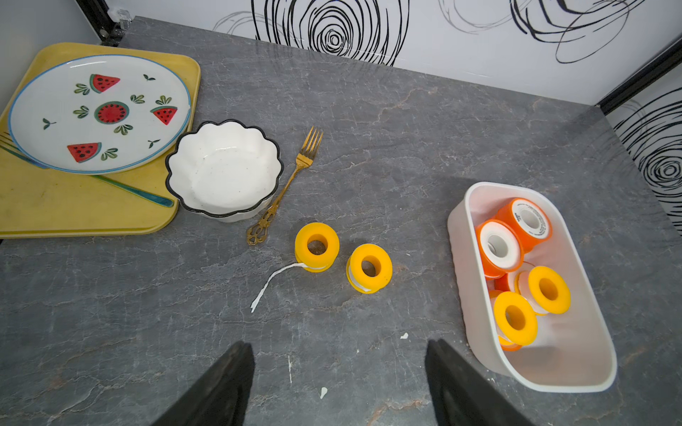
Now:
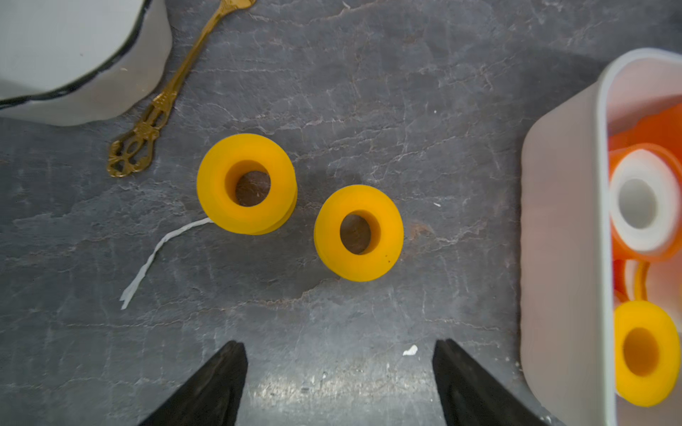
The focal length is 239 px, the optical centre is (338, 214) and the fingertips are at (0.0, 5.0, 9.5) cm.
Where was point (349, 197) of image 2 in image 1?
[364, 249]
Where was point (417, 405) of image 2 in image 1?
[412, 369]
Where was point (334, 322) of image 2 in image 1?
[360, 319]
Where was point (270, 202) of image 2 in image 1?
[328, 253]
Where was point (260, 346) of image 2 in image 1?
[322, 333]
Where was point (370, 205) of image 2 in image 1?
[374, 253]
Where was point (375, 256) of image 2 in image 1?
[379, 277]
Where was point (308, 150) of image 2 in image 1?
[339, 229]
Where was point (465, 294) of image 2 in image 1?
[430, 303]
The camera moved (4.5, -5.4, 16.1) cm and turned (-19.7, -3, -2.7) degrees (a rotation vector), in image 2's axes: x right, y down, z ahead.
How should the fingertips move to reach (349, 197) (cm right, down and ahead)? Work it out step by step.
Match in image 1: (364, 249)
Lens distortion: small, but non-square pixels can throw off triangulation
Estimated depth ≈ 15.4 cm
Right of the camera = (x - centre x) * depth / focal length = (349 - 338) * 15.4 / 239 = 0.7 cm
Down from the camera = (y - centre y) * depth / focal length = (197 - 214) * 15.4 / 239 = -1.1 cm
From the fingertips = (right, down, depth) - fingertips = (0.7, -1.1, 15.4) - (0.0, 5.0, 9.5) = (0.7, -6.1, 5.9) cm
Is that point where the fingertips would close? no
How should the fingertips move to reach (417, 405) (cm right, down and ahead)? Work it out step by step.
Match in image 1: (412, 369)
Lens distortion: small
Corrected for the turn = (412, 369) rotated by (19.7, 3, 2.7) degrees = (410, 275)
Parallax in y = 275 - 405 = -130 px
Pixels from centre = 275 - 214 = 61 px
Depth = (focal length * move down - pixels from centre * move ahead) / parallax = (239 * (-5.4) - 61 * 16.1) / (-130) = (-1290.6 - 982.1) / (-130) = -2272.7 / (-130) = 17.5 cm
Right of the camera ≈ 5.8 cm
Down from the camera ≈ 13.1 cm
From the fingertips = (right, down, depth) - fingertips = (5.8, 13.1, 17.5) - (0.0, 5.0, 9.5) = (5.8, 8.1, 8.0) cm
Is that point where the fingertips would close? no
